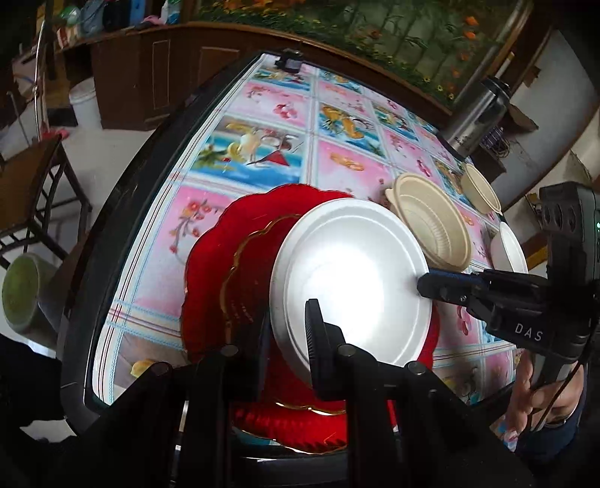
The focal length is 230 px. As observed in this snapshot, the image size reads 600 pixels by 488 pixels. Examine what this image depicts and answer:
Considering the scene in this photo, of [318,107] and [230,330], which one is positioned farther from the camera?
[318,107]

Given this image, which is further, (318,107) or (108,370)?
(318,107)

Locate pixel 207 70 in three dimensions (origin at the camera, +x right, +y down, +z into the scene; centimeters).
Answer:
(-47.9, -103.5, 101.0)

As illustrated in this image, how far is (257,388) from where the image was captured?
2.65 inches

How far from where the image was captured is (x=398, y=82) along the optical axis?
0.978 meters

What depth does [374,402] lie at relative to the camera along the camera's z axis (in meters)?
0.053

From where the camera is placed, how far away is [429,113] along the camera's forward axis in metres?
1.100

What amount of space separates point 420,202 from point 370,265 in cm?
19.7

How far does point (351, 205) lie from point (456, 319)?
0.235 meters

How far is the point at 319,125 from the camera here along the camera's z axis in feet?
1.121

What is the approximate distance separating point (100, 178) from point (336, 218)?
1417 millimetres

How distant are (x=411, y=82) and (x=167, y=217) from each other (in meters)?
1.533

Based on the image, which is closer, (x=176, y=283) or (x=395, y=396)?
(x=395, y=396)

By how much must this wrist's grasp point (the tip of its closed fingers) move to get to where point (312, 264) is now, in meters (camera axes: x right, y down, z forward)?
(0.017, -0.022, 0.026)

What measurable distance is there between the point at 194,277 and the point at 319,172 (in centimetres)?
20.9

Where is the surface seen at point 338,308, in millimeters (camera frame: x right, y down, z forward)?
(36, 45, 161)

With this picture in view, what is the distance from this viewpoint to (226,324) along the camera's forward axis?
0.139m

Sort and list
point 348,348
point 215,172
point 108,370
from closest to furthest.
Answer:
point 348,348, point 108,370, point 215,172

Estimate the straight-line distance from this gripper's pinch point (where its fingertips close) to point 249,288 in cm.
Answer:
4.1

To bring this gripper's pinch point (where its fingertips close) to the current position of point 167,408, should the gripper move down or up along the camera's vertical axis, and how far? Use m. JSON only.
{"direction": "down", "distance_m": 0.019}

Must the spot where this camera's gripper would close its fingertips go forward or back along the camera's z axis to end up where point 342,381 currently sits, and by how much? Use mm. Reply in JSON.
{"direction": "back", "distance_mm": 60}

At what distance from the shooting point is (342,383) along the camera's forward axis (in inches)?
2.76

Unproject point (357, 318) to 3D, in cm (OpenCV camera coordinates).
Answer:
(5.2, 5.5, 16.3)

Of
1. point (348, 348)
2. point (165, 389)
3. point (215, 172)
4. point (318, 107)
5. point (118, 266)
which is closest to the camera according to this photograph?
point (165, 389)

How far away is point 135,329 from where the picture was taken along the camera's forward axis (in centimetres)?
13.9

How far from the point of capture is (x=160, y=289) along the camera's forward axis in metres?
0.161

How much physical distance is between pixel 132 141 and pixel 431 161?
158.7cm
